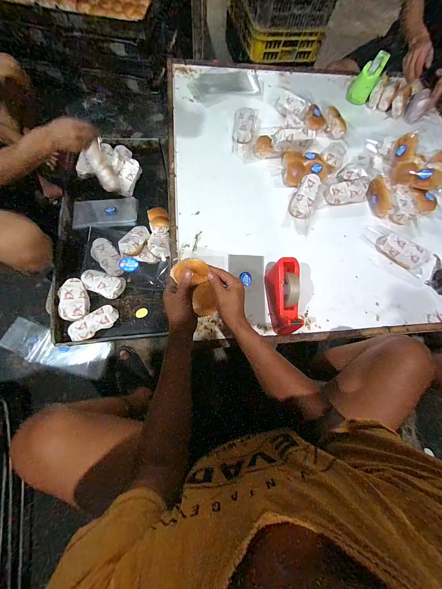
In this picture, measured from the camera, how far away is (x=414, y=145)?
81.6cm

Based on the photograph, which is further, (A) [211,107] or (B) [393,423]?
(A) [211,107]

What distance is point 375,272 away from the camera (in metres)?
0.748

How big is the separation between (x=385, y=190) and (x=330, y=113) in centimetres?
40.5

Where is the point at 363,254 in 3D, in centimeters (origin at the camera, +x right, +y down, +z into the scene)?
(48.0, -13.3, 76.2)

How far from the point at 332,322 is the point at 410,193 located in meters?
0.579

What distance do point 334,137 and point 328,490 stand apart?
1135mm

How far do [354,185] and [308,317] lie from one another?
514 millimetres

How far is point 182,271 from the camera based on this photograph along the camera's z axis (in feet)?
1.513

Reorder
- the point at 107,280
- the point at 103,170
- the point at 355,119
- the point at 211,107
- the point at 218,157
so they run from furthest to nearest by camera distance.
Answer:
1. the point at 355,119
2. the point at 211,107
3. the point at 218,157
4. the point at 107,280
5. the point at 103,170

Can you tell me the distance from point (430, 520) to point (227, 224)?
0.725m

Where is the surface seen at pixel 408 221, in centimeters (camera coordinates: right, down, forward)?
(65.7, -25.4, 78.9)

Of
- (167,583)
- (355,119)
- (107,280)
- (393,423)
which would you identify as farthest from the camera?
(355,119)

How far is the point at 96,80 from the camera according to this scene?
120.8 centimetres

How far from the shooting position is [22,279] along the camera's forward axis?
915 mm

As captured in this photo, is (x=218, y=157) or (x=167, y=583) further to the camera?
(x=218, y=157)

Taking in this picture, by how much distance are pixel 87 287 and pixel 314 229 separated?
31.03 inches

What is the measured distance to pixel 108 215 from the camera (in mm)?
877

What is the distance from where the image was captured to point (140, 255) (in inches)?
30.40

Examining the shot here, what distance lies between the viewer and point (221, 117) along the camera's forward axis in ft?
3.027

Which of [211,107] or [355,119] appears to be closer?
[211,107]

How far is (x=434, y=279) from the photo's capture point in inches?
30.22

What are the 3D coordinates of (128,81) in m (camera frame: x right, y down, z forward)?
(-0.500, -1.144, 1.213)
